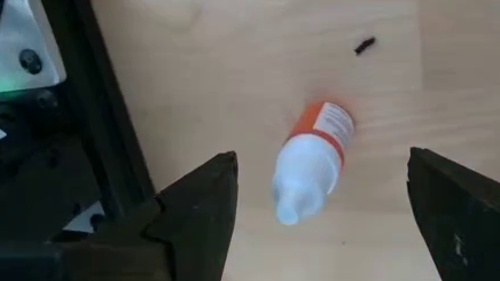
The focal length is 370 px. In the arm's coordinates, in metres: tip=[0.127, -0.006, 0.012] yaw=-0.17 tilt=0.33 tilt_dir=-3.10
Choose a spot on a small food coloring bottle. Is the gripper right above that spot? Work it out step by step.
Small food coloring bottle: at (310, 163)
Spot straight below the gripper: (322, 152)
Gap right in the picture ≈ -0.003 m
Gap up in the picture ≈ -0.001 m
Picture right, in the arm's axes = (cos(yaw), sin(yaw)) = (cos(-0.17), sin(-0.17)) = (0.986, -0.169)
Picture up, in the arm's axes = (-sin(yaw), cos(yaw)) = (0.169, 0.986)
Move = gap right × picture right + gap up × picture up = -0.003 × (0.986, -0.169) + (-0.001) × (0.169, 0.986) = (-0.003, 0.000) m
New position = tip + move = (0.127, -0.006) + (-0.003, 0.000) = (0.124, -0.006) m
Distance to move = √((-0.003)² + 0.000²) = 0.003 m
Lined up (within 0.02 m)? 0.003 < 0.02, so yes
